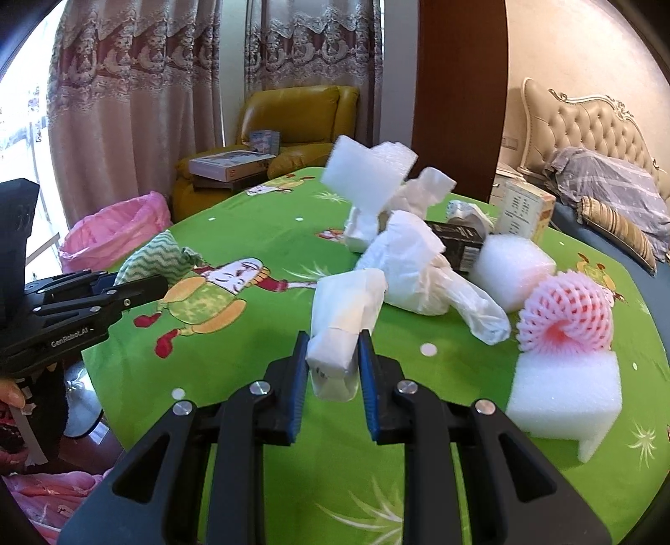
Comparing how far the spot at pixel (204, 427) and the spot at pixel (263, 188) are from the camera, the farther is the spot at pixel (263, 188).
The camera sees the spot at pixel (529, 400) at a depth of 10.6 cm.
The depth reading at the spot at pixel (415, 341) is 18.3 cm.
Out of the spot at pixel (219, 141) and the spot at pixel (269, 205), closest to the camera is the spot at pixel (269, 205).
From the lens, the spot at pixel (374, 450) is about 12.1 cm away.
